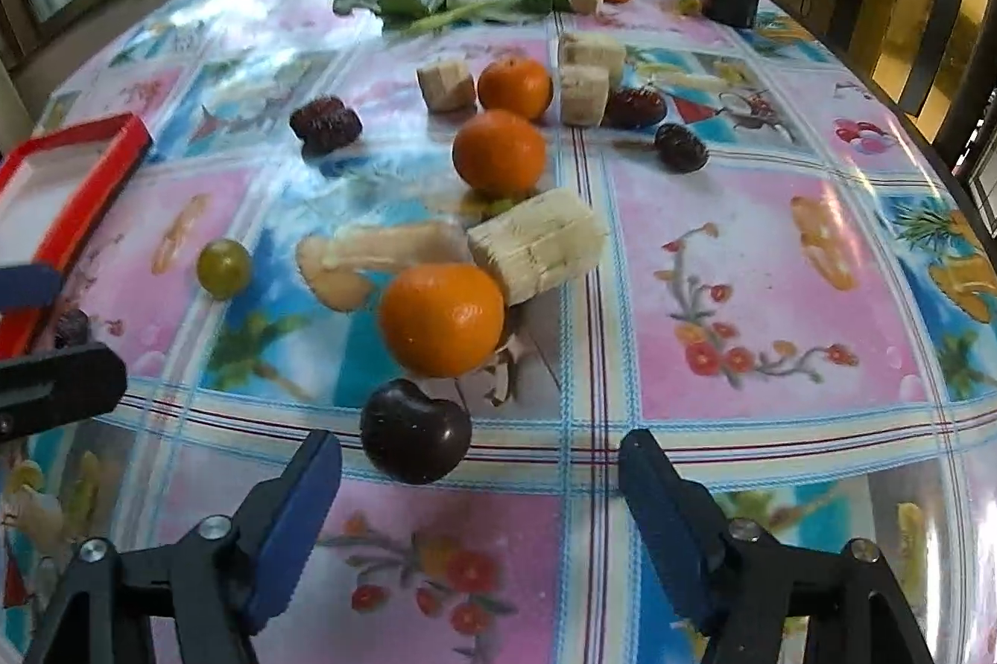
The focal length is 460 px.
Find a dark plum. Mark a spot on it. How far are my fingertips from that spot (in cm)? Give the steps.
Where the fingertips would meet: at (481, 446), depth ≈ 12.9 cm
Dark plum: at (415, 432), depth ≈ 10.5 cm
Forward = object depth - fingertip depth = 10.5 - 12.9 = -2.4 cm
Right of the fingertips ≈ -1.6 cm
Down from the fingertips ≈ -1.0 cm
Total distance = √(forward² + right² + down²) = √((-2.4)² + (-1.6)² + (-1.0)²) = 3.1 cm
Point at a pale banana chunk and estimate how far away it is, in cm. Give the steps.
Location: (536, 254)
Edges: (520, 203), (561, 285)
Size in pixels = √((561 - 520)² + (285 - 203)²) = 92 px
Physical size ≈ 2.8 cm
Depth = focal length × physical size / size in pixels = 460 × 2.8 / 92 = 14.0 cm
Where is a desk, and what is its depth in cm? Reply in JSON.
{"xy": [744, 275], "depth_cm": 14.7}
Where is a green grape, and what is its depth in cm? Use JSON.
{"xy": [223, 268], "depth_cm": 14.8}
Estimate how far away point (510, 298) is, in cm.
13.3
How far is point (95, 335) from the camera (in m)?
0.156
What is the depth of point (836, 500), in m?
0.099
